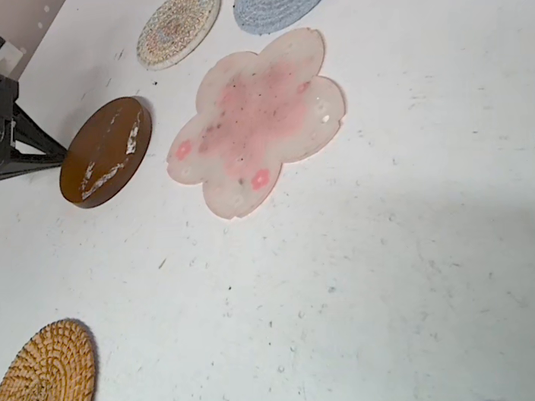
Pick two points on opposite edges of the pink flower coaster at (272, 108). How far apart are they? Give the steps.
Actual span ≈ 14.0 cm
Opposite edges: (183, 183), (324, 56)
Span in the image = √((324 − 183)² + (183 − 56)²) = 190 px
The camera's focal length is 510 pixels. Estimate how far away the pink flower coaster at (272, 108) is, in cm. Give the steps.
Depth = focal length × actual span ÷ span in the image = 510 × 14.0 ÷ 190 = 37.6 cm
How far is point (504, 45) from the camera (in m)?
0.298
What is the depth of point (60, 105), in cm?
60.8
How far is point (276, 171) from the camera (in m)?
0.351
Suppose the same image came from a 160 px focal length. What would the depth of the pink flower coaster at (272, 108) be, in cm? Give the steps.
Depth = focal length × actual span ÷ span in the image = 160 × 14.0 ÷ 190 = 11.8 cm
